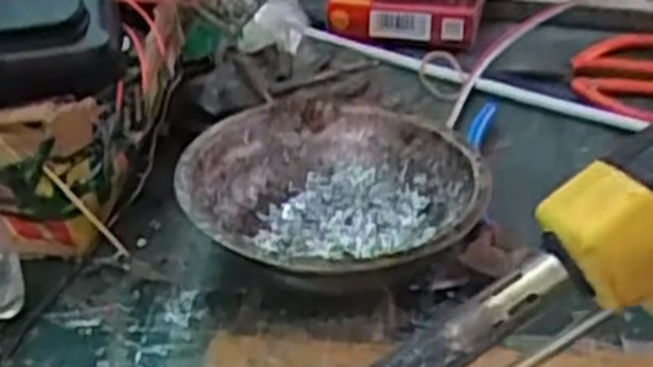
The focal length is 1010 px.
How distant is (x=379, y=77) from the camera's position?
572 mm

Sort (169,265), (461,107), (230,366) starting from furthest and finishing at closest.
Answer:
(461,107) → (169,265) → (230,366)

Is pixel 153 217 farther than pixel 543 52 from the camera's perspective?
No

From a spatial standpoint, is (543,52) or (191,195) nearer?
(191,195)

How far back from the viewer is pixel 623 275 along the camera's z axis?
0.233m

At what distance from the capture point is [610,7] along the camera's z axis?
62.9 centimetres

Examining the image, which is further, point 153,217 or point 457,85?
point 457,85

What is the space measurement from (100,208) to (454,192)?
0.154m

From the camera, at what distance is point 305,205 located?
1.494 feet

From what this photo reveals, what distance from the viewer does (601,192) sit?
23.6cm

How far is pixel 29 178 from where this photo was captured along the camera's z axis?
0.416 meters

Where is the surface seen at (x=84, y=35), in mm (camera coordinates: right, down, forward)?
(-100, -61, 415)

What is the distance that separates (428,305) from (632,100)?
0.210m

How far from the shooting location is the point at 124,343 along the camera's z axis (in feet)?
1.304

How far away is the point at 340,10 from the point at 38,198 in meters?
0.259

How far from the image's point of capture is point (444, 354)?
0.239m

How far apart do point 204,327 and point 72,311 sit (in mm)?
56

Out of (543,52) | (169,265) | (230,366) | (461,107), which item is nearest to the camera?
(230,366)

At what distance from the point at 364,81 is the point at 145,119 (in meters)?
0.150

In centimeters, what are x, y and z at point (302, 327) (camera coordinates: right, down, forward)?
(-0.9, 5.7, 40.0)

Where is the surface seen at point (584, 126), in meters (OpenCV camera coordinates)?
(0.137, -0.030, 0.535)

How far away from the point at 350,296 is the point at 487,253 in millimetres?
65

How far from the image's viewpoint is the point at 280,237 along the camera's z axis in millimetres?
441
